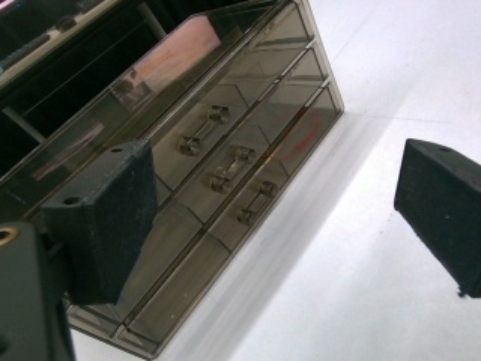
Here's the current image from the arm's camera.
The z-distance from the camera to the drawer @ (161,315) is 196mm.
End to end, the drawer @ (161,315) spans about 69mm.
